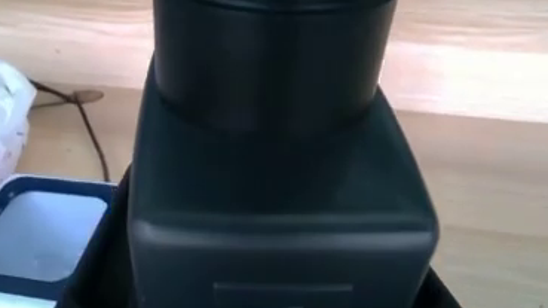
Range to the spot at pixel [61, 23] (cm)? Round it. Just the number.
62
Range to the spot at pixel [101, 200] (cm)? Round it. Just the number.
29
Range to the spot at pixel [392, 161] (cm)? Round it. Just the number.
7
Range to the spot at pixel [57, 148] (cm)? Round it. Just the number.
50
